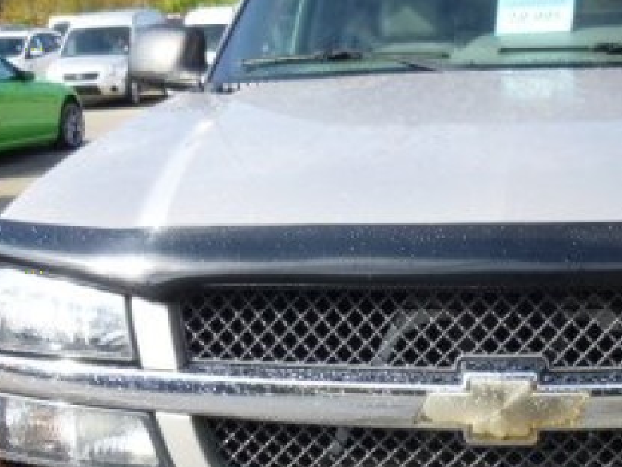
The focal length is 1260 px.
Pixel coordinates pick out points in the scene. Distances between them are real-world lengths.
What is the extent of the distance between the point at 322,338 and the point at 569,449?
0.44 m

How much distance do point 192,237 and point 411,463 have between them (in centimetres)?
52

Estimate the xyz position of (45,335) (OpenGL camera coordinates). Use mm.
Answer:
(-458, -180, -2279)

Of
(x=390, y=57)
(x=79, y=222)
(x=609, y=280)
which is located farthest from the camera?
(x=390, y=57)

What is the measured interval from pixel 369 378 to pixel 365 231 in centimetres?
24

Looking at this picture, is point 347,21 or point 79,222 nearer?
point 79,222

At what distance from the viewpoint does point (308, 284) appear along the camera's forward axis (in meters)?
2.05

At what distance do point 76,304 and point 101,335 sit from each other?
74 millimetres

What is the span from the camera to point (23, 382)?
2283 mm

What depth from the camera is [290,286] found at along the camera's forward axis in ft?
6.79

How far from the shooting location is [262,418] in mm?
2076

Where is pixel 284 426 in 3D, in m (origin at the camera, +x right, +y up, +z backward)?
(-0.04, -0.32, -2.11)

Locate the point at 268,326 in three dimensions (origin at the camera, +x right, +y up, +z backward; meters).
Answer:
(-0.07, -0.15, -2.10)

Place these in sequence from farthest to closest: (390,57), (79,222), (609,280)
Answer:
(390,57)
(79,222)
(609,280)

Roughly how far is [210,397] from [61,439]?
316 mm

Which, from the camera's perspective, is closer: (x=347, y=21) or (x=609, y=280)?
(x=609, y=280)

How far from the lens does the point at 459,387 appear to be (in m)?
1.97

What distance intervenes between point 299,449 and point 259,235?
362 millimetres

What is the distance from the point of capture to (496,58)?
338 cm

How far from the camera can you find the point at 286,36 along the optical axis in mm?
3767

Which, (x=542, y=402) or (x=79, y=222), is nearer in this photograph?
(x=542, y=402)

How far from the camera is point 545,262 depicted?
1939 millimetres

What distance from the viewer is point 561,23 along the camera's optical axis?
347 cm
